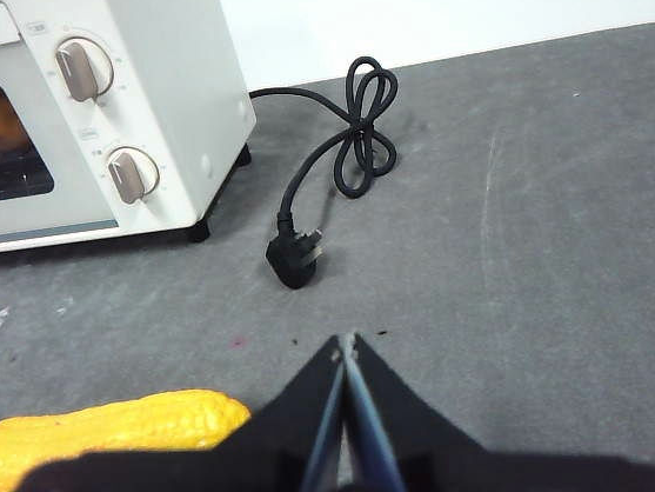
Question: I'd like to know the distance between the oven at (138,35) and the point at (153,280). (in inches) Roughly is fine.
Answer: about 7 inches

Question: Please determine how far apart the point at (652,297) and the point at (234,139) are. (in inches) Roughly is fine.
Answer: about 14 inches

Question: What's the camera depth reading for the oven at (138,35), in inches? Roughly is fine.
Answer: about 14 inches

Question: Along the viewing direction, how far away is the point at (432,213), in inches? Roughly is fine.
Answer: about 16 inches

